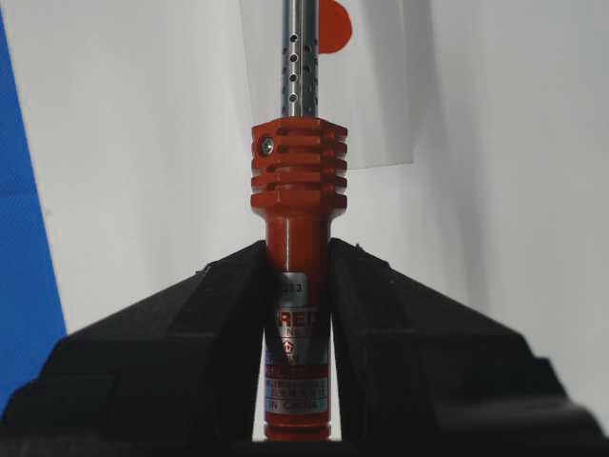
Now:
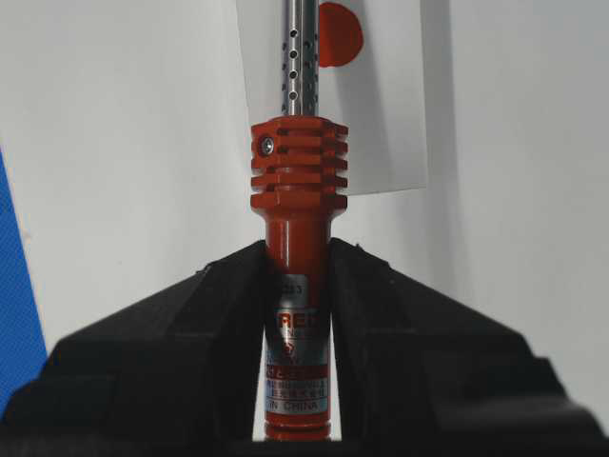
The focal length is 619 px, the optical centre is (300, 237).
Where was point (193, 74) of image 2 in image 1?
[200, 64]
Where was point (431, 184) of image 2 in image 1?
[417, 163]
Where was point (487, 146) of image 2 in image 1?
[468, 127]
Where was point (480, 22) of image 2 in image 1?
[458, 15]
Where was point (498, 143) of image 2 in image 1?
[477, 124]
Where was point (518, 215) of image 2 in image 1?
[497, 191]
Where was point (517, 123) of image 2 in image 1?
[494, 106]
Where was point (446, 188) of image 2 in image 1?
[431, 167]
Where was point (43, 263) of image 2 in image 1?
[63, 239]
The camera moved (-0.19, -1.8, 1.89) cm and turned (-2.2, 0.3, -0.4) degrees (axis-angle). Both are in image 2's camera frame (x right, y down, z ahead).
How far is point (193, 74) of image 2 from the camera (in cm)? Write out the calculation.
Match in image 1: (200, 64)
Lens distortion: small
Corrected for the turn = (200, 64) rotated by (2.2, -0.3, 0.4) degrees = (197, 37)
Parallax in y = 37 - 74 = -37 px
Pixels from centre = 37 - 237 = -200 px
Depth = (focal length * move down - pixels from centre * move ahead) / parallax = (619 * (-1.8) - (-200) * 1.89) / (-37) = (-1114.2 - (-378)) / (-37) = -736.2 / (-37) = 19.9 cm
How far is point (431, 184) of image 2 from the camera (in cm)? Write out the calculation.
Match in image 1: (417, 163)
Lens distortion: small
Corrected for the turn = (417, 163) rotated by (2.2, -0.3, 0.4) degrees = (415, 140)
Parallax in y = 140 - 184 = -44 px
Pixels from centre = 140 - 237 = -97 px
Depth = (focal length * move down - pixels from centre * move ahead) / parallax = (619 * (-1.8) - (-97) * 1.89) / (-44) = (-1114.2 - (-183.33)) / (-44) = -930.87 / (-44) = 21.2 cm
